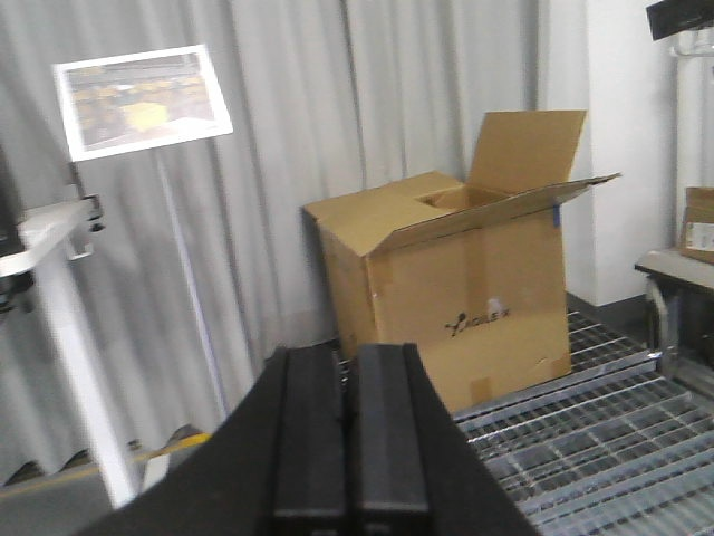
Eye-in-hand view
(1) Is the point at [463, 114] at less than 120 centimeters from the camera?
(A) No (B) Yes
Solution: (A)
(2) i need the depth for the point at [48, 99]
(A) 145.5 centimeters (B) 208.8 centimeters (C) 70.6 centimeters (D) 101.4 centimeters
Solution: (A)
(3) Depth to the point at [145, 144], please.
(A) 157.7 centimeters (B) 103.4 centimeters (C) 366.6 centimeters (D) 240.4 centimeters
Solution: (B)
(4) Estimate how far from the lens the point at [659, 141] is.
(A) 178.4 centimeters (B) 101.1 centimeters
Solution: (A)
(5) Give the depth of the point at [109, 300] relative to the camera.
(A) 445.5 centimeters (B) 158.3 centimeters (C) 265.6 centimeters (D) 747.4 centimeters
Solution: (B)
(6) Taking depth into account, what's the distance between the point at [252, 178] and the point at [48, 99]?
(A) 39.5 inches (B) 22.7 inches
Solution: (B)
